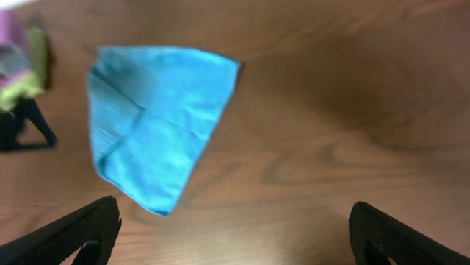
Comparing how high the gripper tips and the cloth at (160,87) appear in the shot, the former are lower.
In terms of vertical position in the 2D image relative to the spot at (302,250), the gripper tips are further up.
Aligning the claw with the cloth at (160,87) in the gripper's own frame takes 14.1 cm left and 4.2 cm down.
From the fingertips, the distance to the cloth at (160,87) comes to 40.3 cm.
